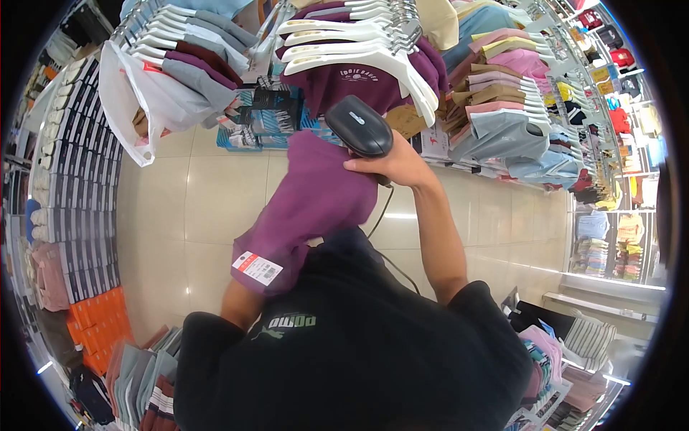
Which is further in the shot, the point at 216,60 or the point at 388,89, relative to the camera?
the point at 388,89

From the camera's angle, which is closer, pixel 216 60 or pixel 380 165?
pixel 380 165

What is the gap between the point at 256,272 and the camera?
0.345 meters

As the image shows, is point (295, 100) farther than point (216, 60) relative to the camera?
Yes

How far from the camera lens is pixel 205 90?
0.404 metres

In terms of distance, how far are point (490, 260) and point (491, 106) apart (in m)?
1.649

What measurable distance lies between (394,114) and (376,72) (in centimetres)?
36.8

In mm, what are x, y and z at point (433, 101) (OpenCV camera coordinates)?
(233, -273, 447)

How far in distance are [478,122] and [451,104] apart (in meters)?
0.332

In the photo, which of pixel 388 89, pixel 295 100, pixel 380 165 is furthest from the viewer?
pixel 295 100

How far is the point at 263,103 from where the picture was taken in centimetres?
92.3

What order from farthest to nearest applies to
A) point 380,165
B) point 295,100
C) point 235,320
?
point 295,100 > point 235,320 > point 380,165

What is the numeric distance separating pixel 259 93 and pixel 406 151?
0.917 metres

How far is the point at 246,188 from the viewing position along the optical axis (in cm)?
147.0

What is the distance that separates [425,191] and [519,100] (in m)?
0.610

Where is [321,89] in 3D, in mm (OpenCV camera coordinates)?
(-46, -374, 584)

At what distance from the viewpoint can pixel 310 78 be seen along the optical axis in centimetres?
54.8

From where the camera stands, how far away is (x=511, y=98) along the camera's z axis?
18.91 inches

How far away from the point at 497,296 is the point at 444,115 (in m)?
1.976

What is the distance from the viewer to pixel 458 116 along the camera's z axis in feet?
2.534

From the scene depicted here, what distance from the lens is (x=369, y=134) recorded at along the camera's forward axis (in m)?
0.276

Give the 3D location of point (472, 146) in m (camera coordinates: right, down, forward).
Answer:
(0.523, -0.264, 0.709)

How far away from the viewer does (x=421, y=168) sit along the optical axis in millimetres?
305
